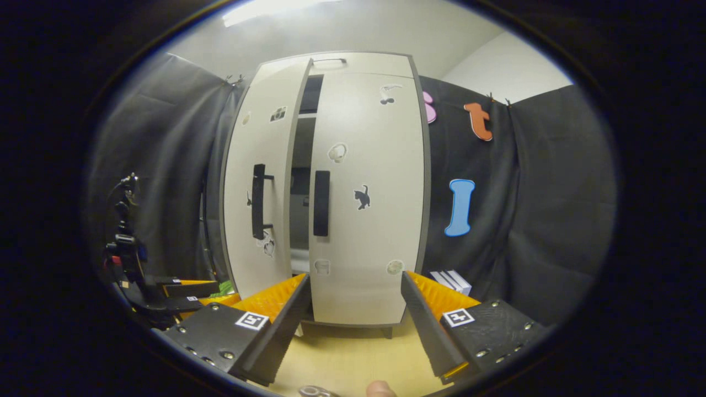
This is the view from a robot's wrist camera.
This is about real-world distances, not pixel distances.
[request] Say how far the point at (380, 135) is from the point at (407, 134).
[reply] Approx. 0.063 m.
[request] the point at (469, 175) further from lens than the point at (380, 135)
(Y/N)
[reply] Y.
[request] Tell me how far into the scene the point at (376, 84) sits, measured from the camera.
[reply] Approx. 0.370 m.
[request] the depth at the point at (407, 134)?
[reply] Approx. 0.368 m.
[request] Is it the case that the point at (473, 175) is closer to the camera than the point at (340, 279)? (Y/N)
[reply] N.
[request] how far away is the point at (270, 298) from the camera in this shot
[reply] Approx. 0.097 m.
